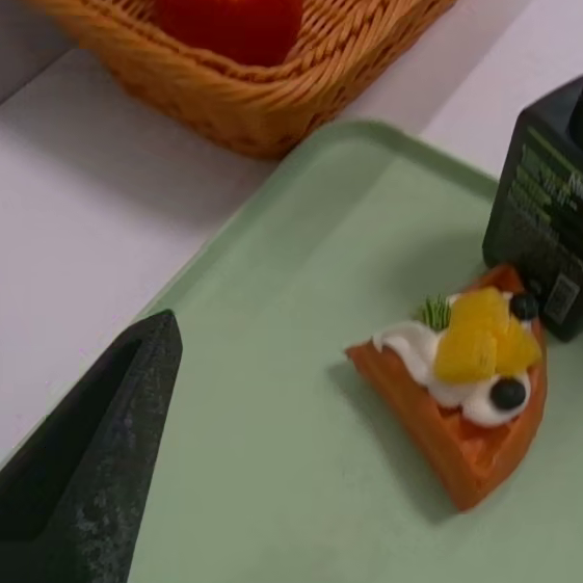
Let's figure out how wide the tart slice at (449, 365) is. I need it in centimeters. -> 6.6
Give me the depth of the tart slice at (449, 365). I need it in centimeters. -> 25.2
